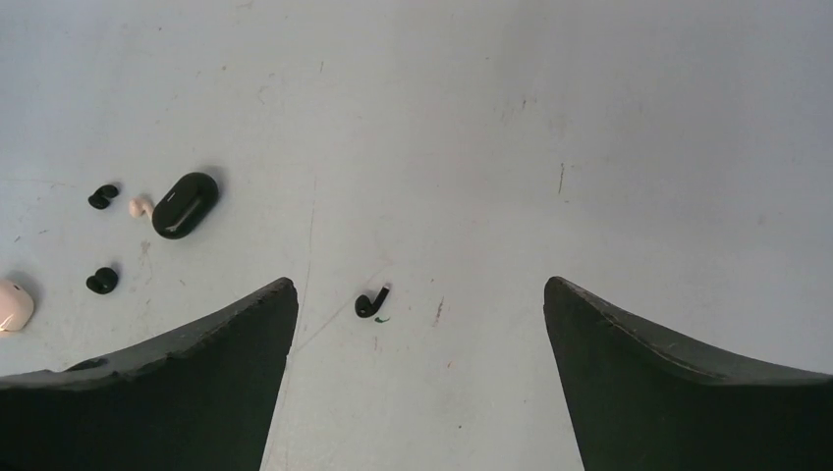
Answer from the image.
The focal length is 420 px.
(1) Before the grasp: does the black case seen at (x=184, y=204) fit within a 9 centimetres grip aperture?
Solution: Yep.
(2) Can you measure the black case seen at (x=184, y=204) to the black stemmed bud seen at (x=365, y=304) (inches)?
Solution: Around 7 inches.
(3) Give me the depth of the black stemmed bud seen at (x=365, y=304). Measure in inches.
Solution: It's 13 inches away.
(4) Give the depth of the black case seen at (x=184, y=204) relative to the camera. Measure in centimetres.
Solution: Close to 37 centimetres.
